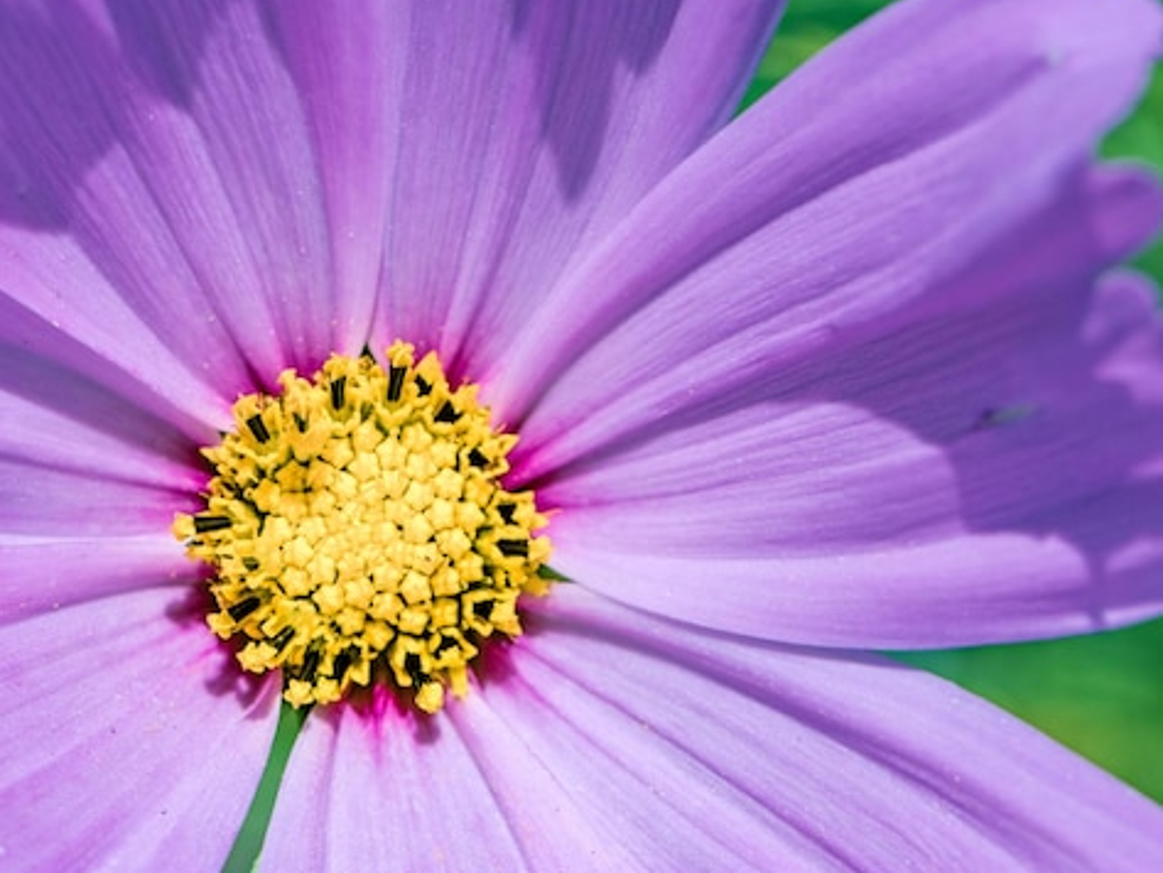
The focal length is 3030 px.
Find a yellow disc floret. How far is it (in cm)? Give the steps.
Location: (366, 533)
Opposite edges: (356, 361), (376, 680)
Size in pixels = √((376 - 356)² + (680 - 361)²) = 320 px
True size ≈ 1.3 cm
Distance = focal length · true size / size in pixels = 3030 · 1.3 / 320 = 12.3 cm
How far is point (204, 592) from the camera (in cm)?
12.5
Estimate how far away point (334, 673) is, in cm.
12.4
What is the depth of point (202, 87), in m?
0.116
